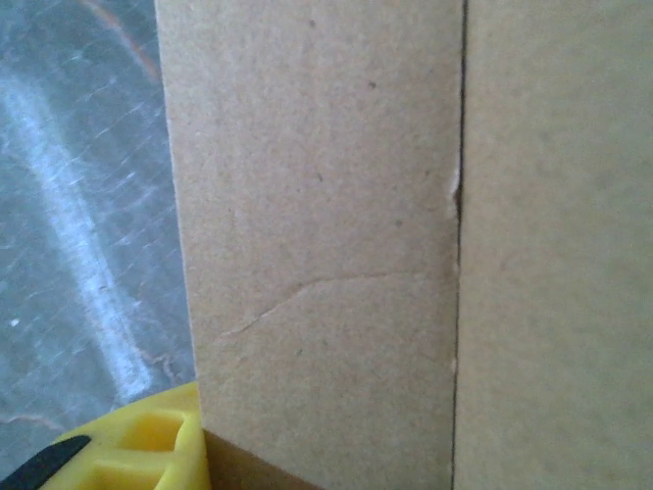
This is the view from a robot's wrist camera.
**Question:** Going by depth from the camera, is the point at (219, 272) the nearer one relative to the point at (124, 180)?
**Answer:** yes

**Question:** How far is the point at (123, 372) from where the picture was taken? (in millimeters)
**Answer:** about 220 mm

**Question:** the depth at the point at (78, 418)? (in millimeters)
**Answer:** about 219 mm

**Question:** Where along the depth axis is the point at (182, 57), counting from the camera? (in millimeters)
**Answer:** about 53 mm

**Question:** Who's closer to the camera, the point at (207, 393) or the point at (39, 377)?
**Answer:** the point at (207, 393)

